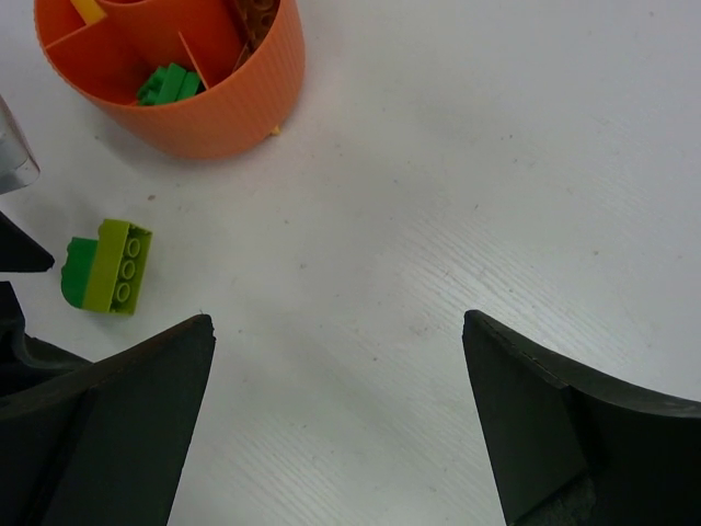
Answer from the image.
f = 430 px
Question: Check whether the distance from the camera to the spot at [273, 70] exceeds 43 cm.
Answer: No

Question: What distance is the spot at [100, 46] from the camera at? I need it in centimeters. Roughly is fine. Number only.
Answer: 26

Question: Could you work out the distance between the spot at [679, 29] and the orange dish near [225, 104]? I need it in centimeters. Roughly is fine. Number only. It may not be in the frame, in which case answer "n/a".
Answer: 33

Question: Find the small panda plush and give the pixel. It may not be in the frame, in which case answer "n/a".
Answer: n/a

